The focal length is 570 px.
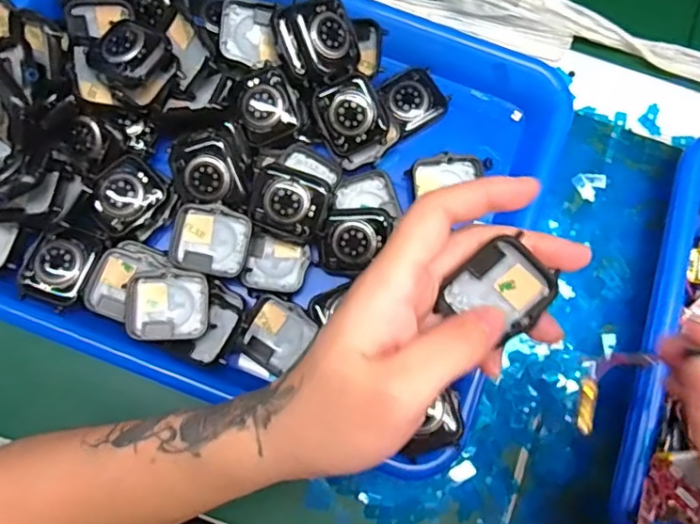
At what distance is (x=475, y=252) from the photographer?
0.791 ft

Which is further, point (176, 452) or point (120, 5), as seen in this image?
point (120, 5)

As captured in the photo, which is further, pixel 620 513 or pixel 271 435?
pixel 620 513

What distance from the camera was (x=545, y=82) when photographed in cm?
33.2

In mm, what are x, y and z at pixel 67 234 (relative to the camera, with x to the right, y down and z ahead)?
(-157, -15, 313)

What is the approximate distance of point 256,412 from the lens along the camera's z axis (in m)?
0.23

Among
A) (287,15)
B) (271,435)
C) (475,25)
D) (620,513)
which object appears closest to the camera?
(271,435)

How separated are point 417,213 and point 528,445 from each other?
173 mm

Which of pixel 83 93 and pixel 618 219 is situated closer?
pixel 83 93

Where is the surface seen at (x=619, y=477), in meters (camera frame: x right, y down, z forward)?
(0.139, 0.111, 0.297)

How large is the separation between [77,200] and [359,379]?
0.639 ft

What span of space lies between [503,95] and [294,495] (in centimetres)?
26.3

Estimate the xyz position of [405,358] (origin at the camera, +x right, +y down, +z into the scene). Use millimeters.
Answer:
(21, 36, 213)

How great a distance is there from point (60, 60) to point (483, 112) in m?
0.25

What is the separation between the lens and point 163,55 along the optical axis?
0.30 metres

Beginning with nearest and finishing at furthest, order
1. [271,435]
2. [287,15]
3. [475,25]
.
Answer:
[271,435]
[287,15]
[475,25]

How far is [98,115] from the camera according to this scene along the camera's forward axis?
0.32 meters

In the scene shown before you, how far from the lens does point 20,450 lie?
27.1 centimetres

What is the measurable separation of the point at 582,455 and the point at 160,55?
1.049 feet

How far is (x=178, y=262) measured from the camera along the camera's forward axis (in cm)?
31.5

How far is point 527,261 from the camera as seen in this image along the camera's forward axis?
24.2 centimetres

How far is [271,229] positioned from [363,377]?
0.14 metres

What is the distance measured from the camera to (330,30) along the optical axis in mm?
322
